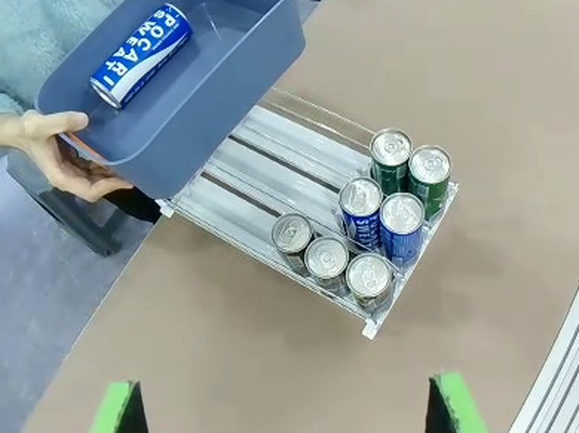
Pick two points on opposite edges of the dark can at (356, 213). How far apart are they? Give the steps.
True span ≈ 4.3 cm
Endpoints: (342, 212), (379, 215)
Span in the image = √((379 - 342)² + (215 - 212)²) = 37 px
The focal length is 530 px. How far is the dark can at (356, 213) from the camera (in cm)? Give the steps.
Distance from the camera = focal length · true span / span in the image = 530 · 4.3 / 37 = 61.6 cm
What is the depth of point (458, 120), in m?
0.788
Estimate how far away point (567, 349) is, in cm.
75.7
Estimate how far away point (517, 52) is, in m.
0.813
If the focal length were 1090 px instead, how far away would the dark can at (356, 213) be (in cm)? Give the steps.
Distance from the camera = focal length · true span / span in the image = 1090 · 4.3 / 37 = 126.7 cm
